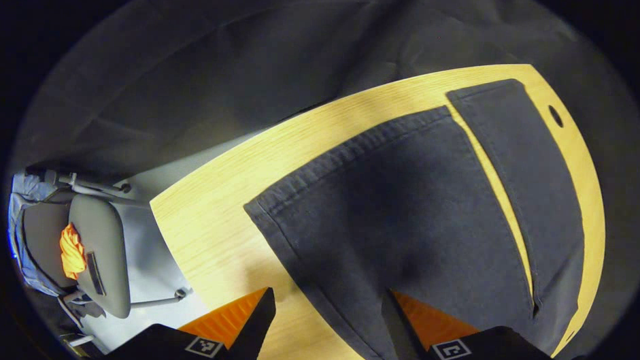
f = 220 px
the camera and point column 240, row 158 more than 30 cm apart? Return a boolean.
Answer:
false
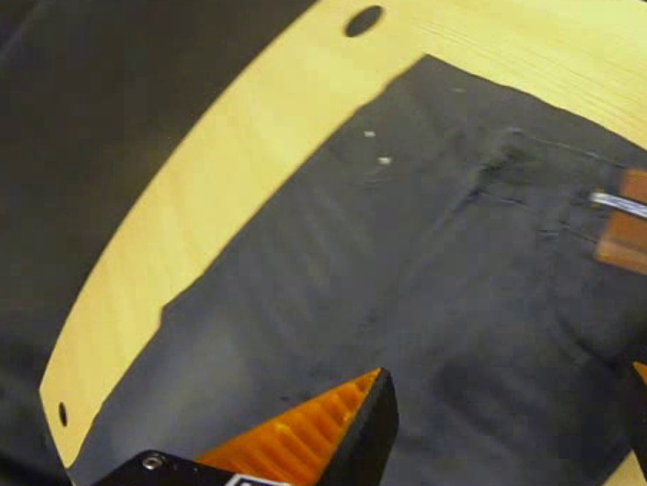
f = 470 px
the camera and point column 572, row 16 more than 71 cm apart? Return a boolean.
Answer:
false
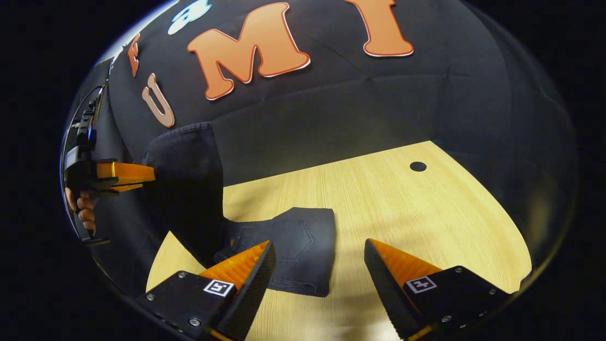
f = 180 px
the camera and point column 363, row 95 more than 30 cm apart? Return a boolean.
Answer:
true
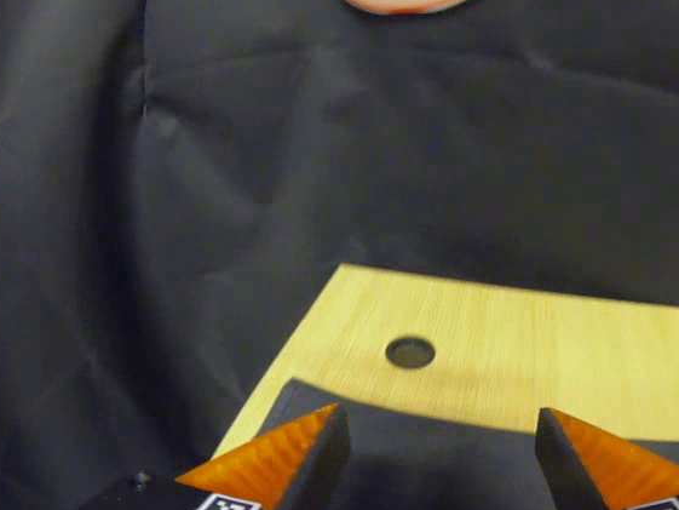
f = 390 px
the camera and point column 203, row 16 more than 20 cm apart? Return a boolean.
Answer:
true
